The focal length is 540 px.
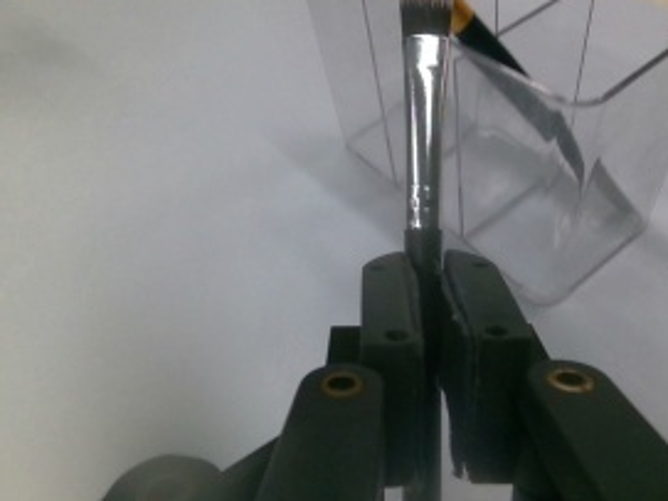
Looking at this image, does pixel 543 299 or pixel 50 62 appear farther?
pixel 50 62

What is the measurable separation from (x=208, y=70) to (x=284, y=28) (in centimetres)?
5.4

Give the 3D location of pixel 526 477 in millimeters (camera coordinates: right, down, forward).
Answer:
(26, 31, 71)

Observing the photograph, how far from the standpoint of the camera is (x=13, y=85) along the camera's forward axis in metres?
0.352

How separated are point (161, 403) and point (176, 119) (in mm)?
163

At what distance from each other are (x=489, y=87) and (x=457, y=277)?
7.0 cm

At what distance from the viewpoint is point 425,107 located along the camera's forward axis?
3.63 inches

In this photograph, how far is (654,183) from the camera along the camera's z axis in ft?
0.542

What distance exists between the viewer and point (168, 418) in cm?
18.4

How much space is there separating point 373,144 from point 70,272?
0.140m

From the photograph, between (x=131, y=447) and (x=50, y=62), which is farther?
(x=50, y=62)

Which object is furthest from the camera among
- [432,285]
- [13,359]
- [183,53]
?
[183,53]

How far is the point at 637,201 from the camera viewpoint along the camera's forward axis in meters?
0.165

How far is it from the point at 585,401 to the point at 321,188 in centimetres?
18.5

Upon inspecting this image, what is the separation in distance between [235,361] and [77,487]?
0.062 meters

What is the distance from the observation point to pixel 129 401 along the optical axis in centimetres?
19.1

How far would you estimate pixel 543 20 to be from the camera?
0.154 metres

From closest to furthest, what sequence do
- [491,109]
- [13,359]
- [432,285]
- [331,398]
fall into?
[331,398]
[432,285]
[491,109]
[13,359]

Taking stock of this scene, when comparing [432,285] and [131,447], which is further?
[131,447]

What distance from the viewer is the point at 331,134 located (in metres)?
0.261

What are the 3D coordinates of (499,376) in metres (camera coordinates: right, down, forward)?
(0.023, 0.017, 0.071)

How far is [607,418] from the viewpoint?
2.31 inches

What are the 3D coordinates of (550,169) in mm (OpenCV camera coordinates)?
(55, -21, 133)
